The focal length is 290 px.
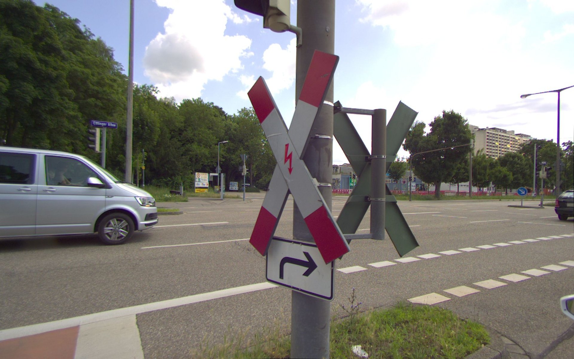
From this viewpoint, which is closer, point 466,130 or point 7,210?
point 7,210

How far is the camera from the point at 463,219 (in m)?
12.0

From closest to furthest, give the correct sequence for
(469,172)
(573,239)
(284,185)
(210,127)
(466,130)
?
(284,185) → (573,239) → (466,130) → (469,172) → (210,127)

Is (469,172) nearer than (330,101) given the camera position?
No

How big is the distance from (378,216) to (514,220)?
13059 mm

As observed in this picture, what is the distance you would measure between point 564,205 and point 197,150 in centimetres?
4747

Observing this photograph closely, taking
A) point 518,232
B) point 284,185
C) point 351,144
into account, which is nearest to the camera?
point 284,185

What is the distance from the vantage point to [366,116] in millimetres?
2028

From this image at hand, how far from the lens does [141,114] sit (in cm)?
2160

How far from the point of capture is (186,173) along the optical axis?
135ft

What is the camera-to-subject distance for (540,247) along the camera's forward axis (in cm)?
684

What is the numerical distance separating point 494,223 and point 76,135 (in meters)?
32.0

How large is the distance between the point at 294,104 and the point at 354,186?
35.5 inches

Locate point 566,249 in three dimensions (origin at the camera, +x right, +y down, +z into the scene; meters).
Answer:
(6.46, 1.51, 6.84)

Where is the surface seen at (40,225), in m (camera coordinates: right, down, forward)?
(-4.83, 0.82, 5.71)

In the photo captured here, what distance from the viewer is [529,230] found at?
30.9 ft

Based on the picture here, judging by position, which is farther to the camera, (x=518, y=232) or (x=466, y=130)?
(x=466, y=130)

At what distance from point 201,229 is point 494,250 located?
24.0 ft

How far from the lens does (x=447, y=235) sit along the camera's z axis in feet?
27.0

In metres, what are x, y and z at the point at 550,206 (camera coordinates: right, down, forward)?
(11.80, 1.07, 13.29)

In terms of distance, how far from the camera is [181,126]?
5542cm

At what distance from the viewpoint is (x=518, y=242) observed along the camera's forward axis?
742 centimetres

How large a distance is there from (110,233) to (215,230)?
2556 millimetres
